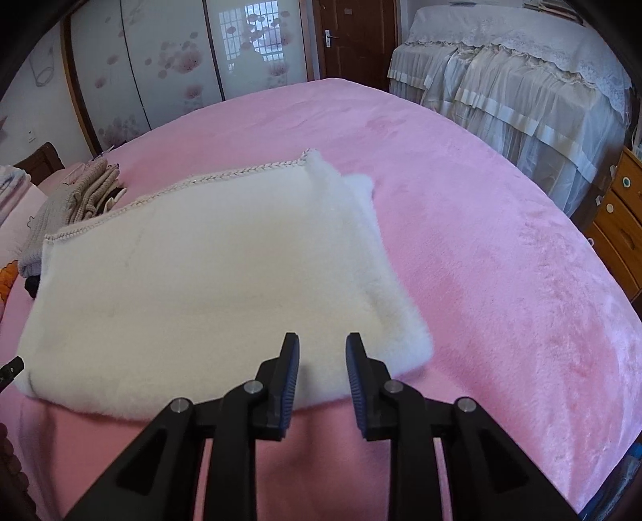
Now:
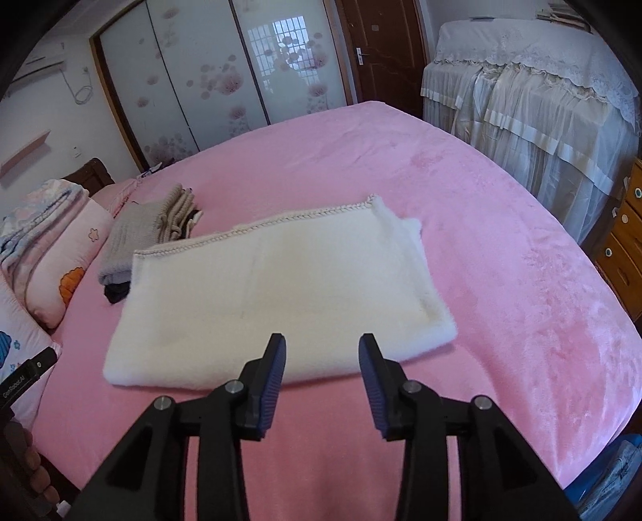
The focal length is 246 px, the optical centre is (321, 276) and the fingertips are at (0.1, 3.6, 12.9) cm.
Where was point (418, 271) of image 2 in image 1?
[365, 245]
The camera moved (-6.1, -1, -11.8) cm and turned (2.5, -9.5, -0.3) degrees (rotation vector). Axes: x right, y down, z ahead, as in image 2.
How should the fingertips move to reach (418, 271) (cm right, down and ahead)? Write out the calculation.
Match in image 1: (365, 245)
Lens distortion: small
Corrected for the turn = (365, 245) rotated by (-2.5, 9.5, 0.3) degrees = (409, 255)
Parallax in y = 255 − 271 = -16 px
Pixels from centre = 255 − 276 = -21 px
Depth = (focal length × move down − pixels from centre × move ahead) ÷ parallax = (246 × (-1) − (-21) × (-11.8)) ÷ (-16) = (-246 − 247.8) ÷ (-16) = -493.8 ÷ (-16) = 30.9 cm
Right of the camera ≈ 12.9 cm
Down from the camera ≈ -0.7 cm
Offset = (right, down, depth) − fingertips = (12.9, -0.7, 30.9) − (0.1, 3.6, 12.9) = (12.8, -4.3, 18.0) cm
Between the fingers? no
